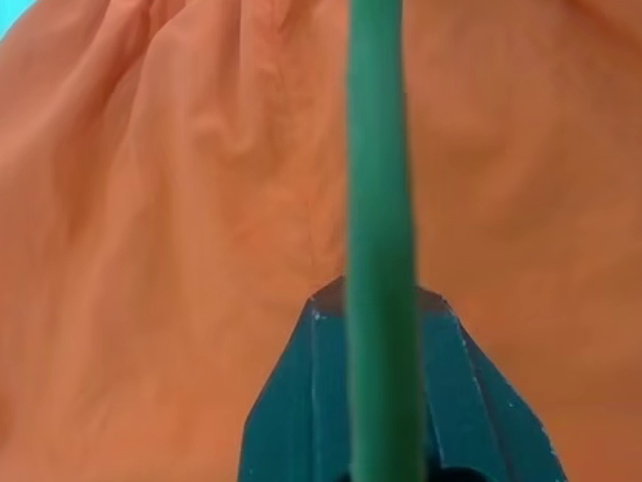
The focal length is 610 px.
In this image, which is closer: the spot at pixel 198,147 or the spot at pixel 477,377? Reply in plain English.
The spot at pixel 477,377 is the nearer one.
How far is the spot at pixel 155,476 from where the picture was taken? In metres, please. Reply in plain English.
Roughly 0.230 metres from the viewpoint.
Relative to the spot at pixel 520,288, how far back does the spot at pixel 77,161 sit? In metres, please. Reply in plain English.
By about 0.062 metres.
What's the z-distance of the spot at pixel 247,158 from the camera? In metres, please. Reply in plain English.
0.232 metres or so.
